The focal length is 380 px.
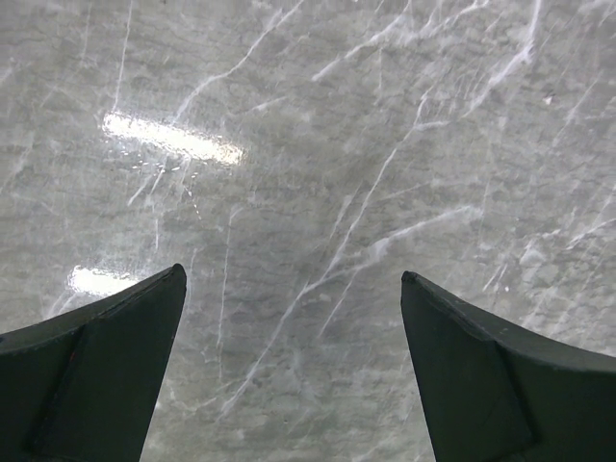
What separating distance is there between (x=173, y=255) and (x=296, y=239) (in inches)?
3.34

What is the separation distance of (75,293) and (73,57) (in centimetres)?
14.8

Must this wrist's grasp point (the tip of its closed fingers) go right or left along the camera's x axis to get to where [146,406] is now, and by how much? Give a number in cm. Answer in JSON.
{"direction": "left", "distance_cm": 4.4}

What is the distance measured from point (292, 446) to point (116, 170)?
0.235m

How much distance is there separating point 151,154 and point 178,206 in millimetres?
37

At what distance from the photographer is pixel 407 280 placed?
0.143 metres

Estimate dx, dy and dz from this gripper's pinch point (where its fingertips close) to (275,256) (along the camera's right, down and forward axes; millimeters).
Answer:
(-16, -1, 119)

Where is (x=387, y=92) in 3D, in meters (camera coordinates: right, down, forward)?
(0.059, -0.103, 0.274)

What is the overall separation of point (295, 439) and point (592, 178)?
329 millimetres

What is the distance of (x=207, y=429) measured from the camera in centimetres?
27.0

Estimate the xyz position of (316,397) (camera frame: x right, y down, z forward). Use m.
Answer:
(0.007, 0.125, 0.285)

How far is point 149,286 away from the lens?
12.1cm

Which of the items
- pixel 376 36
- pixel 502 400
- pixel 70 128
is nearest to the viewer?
pixel 502 400

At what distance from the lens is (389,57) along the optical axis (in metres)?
0.272

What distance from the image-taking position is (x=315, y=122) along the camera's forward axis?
265mm

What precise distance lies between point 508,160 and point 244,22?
0.226m

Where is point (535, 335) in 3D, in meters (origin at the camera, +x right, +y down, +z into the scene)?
(0.053, 0.024, 0.086)

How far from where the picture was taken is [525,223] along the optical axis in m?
0.310

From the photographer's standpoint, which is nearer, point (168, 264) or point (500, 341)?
point (500, 341)

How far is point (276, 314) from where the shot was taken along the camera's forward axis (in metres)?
0.272

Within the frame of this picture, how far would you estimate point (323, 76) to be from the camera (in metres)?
0.263

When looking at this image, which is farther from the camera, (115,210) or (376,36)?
(376,36)

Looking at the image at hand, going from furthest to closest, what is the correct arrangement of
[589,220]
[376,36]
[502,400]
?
[589,220]
[376,36]
[502,400]

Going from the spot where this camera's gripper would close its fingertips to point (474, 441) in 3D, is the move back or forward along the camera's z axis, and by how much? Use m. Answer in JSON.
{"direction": "back", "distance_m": 0.065}

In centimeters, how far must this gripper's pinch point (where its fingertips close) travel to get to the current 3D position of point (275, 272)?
12.1

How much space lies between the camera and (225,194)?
0.841 ft

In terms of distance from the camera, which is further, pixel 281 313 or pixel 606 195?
pixel 606 195
